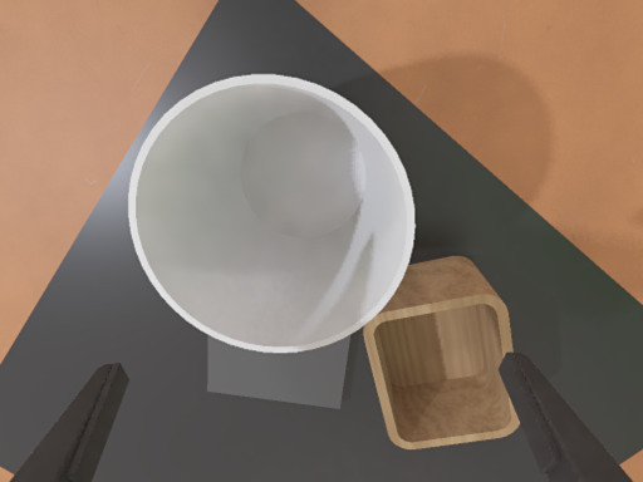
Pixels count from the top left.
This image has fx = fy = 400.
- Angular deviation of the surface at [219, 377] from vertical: 90°
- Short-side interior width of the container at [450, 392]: 5 cm
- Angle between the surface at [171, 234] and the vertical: 1°
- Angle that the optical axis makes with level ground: 71°
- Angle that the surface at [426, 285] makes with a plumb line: 0°
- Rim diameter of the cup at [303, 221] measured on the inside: 8 cm
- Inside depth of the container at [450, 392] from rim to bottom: 4 cm
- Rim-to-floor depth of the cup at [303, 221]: 9 cm
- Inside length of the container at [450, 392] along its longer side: 7 cm
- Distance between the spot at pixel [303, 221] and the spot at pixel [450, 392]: 13 cm
